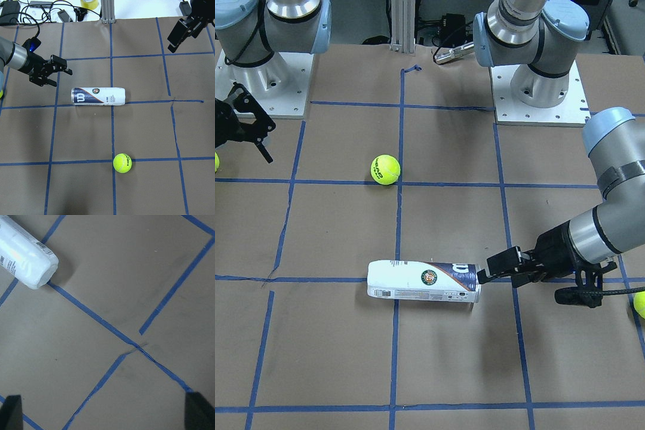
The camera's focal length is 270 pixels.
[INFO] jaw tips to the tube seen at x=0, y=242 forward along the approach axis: 28.4 cm
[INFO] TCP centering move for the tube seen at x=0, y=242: left by 14.6 cm; up by 12.7 cm
